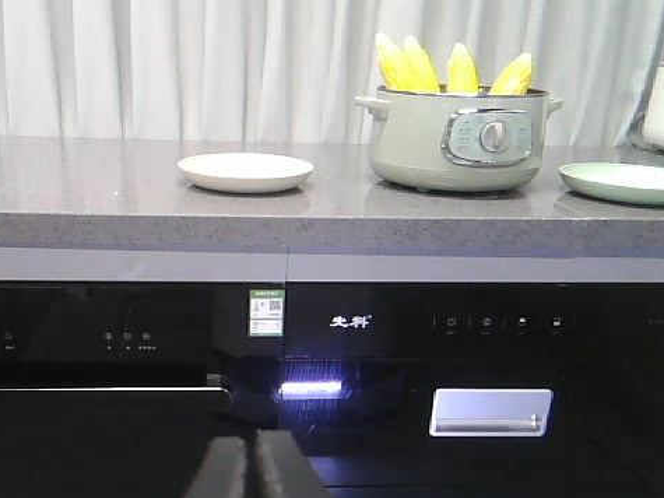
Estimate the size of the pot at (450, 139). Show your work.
Real size ≈ 22.9 cm
Endpoints: (371, 138), (543, 141)
Apparent size = sqrt((543 - 371)^2 + (141 - 138)^2) = 172 px
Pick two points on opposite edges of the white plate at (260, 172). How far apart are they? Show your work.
Real size ≈ 17.8 cm
Endpoints: (183, 172), (311, 172)
Apparent size = 311 - 183 = 128 px
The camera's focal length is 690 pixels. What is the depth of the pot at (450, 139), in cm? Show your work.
Depth = focal length * real size / apparent size = 690 * 22.9 / 172 = 91.9 cm
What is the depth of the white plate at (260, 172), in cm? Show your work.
Depth = focal length * real size / apparent size = 690 * 17.8 / 128 = 96.0 cm
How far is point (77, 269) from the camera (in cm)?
84.0
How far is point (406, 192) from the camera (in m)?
0.983
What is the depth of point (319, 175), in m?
1.084
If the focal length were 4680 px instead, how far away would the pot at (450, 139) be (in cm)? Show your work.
Depth = focal length * real size / apparent size = 4680 * 22.9 / 172 = 623.1 cm
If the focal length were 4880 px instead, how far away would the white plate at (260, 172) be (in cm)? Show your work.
Depth = focal length * real size / apparent size = 4880 * 17.8 / 128 = 678.6 cm
